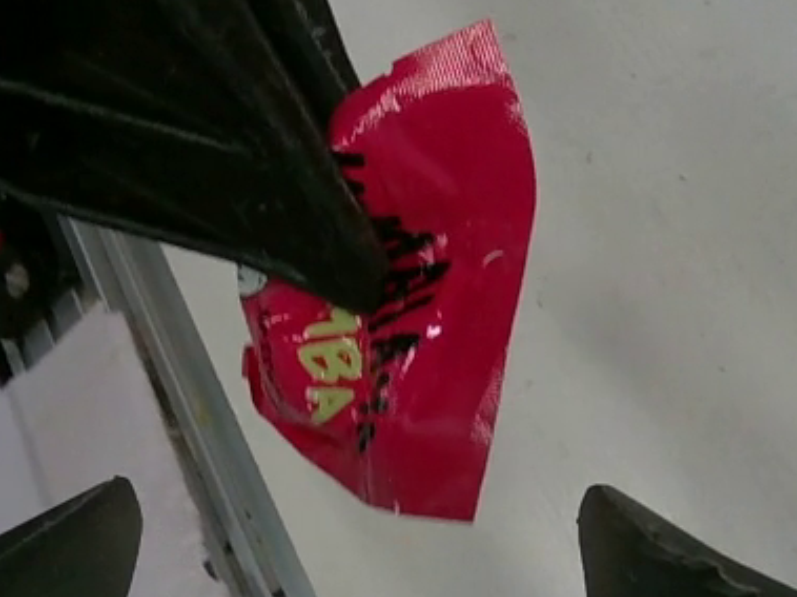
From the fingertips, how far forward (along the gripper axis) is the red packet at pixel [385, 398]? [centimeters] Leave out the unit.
1.9
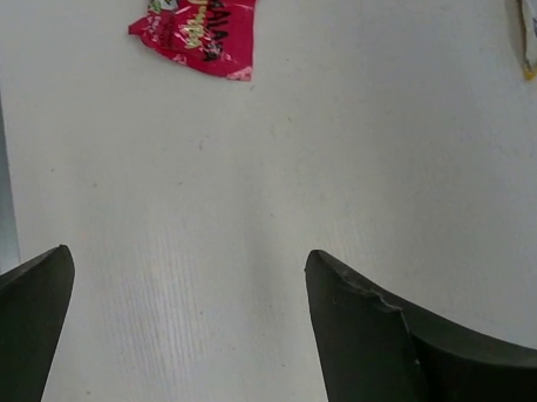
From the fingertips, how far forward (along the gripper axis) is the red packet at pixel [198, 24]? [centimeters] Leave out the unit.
23.5
